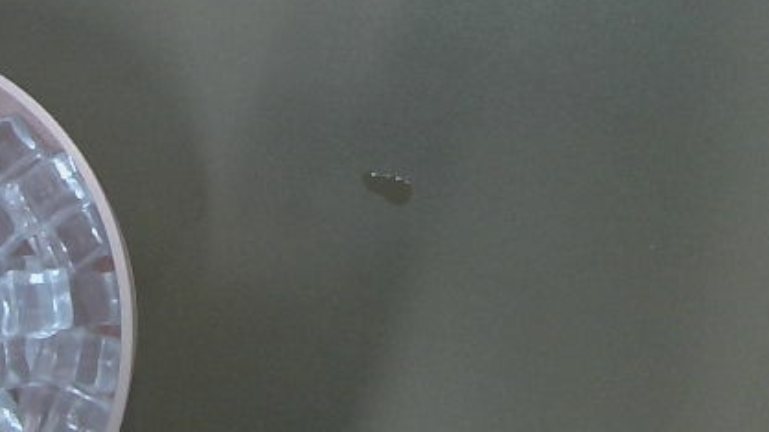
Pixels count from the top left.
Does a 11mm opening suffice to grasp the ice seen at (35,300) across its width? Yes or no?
No.
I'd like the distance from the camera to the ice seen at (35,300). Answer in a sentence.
I'd say 309mm.
